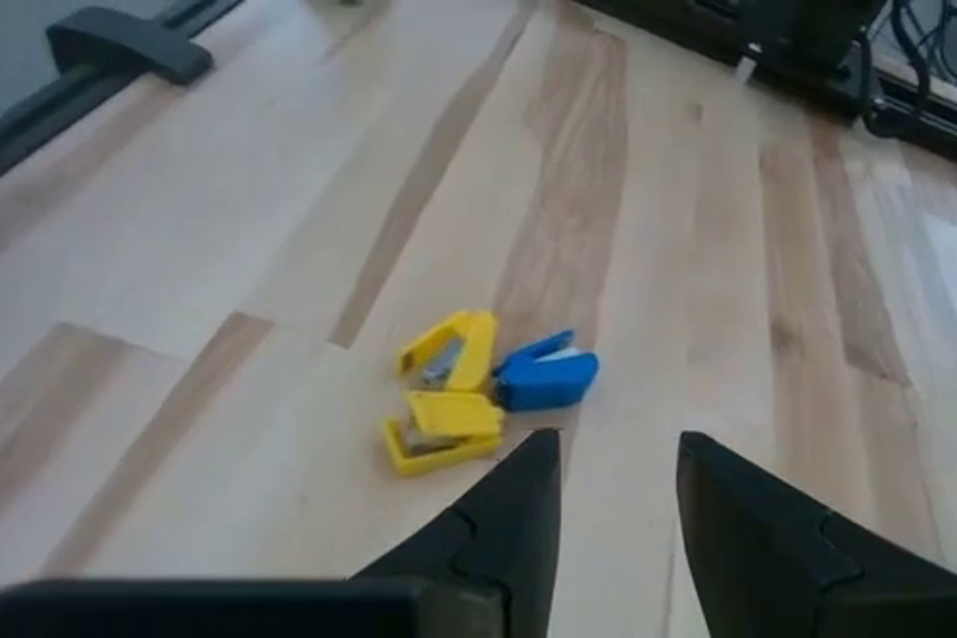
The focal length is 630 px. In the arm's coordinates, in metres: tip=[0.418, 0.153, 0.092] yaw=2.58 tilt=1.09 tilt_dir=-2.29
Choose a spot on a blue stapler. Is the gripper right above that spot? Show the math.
Blue stapler: at (546, 373)
Going straight down, the gripper lands at: (492, 632)
Error right in the picture ≈ 0.009 m
Error up in the picture ≈ 0.086 m
Picture right, in the arm's axes = (cos(yaw), sin(yaw)) = (cos(2.58), sin(2.58)) = (-0.846, 0.533)
Picture up, in the arm's axes = (-sin(yaw), cos(yaw)) = (-0.533, -0.846)
Move = error right × picture right + error up × picture up = 0.009 × (-0.846, 0.533) + 0.086 × (-0.533, -0.846) = (-0.053, -0.068) m
Target = tip + move = (0.418, 0.153) + (-0.053, -0.068) = (0.365, 0.085) m
Length of the move = √((-0.053)² + (-0.068)²) = 0.086 m
Lined up (within 0.02 m)? 0.086 ≥ 0.02, so no
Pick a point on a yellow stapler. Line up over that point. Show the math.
Yellow stapler: at (448, 433)
Going straight down, the gripper lands at: (492, 632)
Error right in the picture ≈ -0.023 m
Error up in the picture ≈ 0.054 m
Picture right, in the arm's axes = (cos(yaw), sin(yaw)) = (cos(2.58), sin(2.58)) = (-0.846, 0.533)
Picture up, in the arm's axes = (-sin(yaw), cos(yaw)) = (-0.533, -0.846)
Move = error right × picture right + error up × picture up = -0.023 × (-0.846, 0.533) + 0.054 × (-0.533, -0.846) = (-0.009, -0.058) m
Target = tip + move = (0.418, 0.153) + (-0.009, -0.058) = (0.409, 0.095) m
Length of the move = √((-0.009)² + (-0.058)²) = 0.059 m
Lined up already (within 0.02 m)? 0.059 ≥ 0.02, so no
